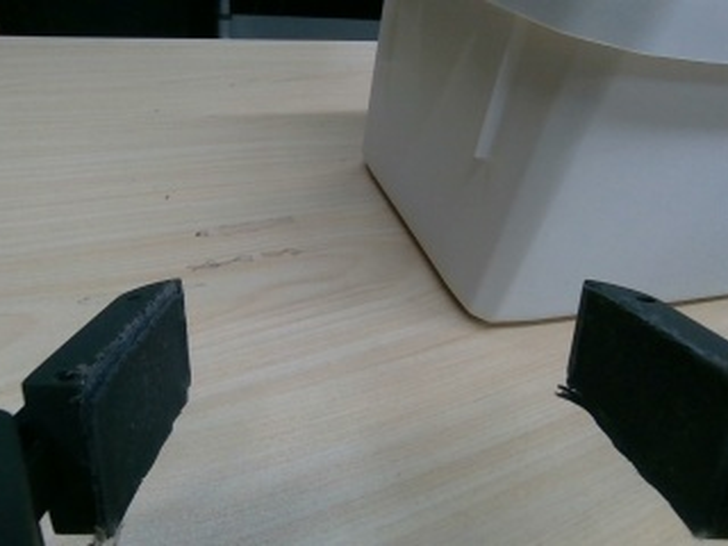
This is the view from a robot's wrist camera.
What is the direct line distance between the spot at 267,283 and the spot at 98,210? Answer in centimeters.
10.0 centimeters.
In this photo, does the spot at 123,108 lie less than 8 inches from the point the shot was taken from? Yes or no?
No.
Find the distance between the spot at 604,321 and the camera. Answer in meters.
0.095 meters.
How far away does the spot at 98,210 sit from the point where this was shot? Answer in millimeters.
246 millimeters.
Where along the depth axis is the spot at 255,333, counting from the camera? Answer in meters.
0.203 meters.
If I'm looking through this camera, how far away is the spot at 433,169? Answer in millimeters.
237 millimeters.
